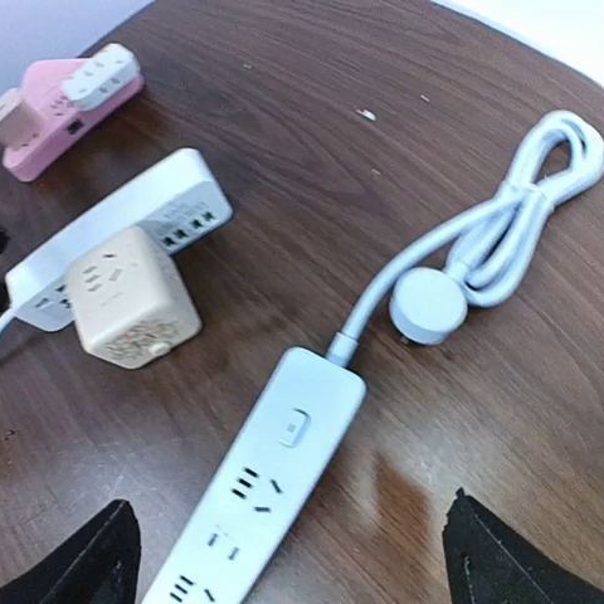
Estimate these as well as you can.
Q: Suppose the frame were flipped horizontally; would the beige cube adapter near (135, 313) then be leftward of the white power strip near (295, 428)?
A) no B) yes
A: A)
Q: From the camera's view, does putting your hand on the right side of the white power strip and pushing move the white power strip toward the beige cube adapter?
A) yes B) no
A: A)
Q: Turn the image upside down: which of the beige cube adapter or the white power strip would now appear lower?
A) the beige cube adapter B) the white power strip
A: A)
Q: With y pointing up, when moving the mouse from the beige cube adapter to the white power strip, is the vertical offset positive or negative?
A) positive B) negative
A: B)
